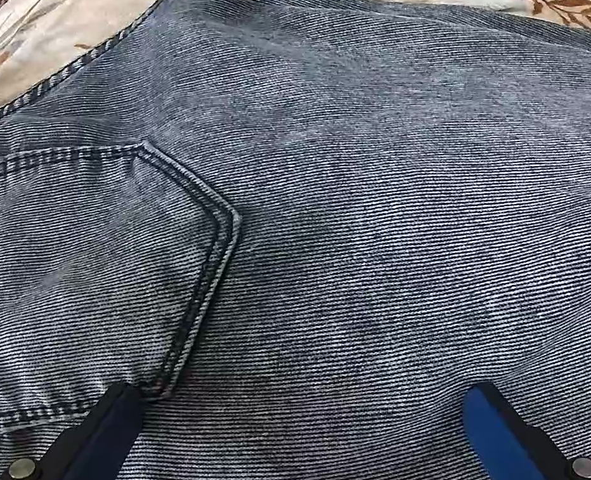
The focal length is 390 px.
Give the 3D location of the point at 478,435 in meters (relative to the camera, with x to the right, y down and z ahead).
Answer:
(0.048, 0.050, 0.084)

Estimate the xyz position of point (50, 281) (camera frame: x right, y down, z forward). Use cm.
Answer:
(-8.3, 1.2, 11.3)

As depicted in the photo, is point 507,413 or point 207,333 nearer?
point 507,413

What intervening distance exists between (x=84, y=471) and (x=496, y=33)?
8.45 inches

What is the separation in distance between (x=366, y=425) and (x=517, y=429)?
4.0 cm

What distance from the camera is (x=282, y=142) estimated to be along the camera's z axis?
131mm

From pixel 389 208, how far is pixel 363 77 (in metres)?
0.058

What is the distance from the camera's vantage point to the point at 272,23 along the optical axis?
0.151 meters

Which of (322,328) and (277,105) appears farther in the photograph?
(277,105)

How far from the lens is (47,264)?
11.6 cm

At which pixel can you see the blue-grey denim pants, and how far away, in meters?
[365,220], 0.118 meters

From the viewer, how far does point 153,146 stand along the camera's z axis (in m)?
0.138

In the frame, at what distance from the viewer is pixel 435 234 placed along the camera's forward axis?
0.114 metres

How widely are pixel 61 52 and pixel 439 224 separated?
0.246 metres

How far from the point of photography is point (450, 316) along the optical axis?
0.342 ft

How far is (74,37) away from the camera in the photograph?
20.7 centimetres

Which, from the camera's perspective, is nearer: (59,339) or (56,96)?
(59,339)

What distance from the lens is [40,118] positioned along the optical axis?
144mm
